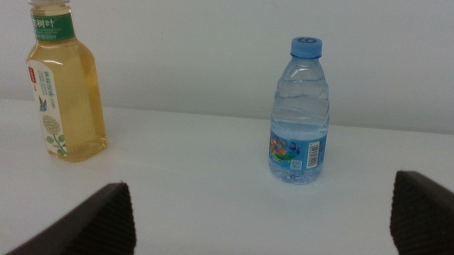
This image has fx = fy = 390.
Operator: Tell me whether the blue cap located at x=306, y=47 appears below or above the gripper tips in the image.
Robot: above
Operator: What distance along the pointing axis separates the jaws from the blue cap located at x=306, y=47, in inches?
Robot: 12.7
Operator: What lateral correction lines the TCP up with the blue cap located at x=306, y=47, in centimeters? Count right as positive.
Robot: 5.7
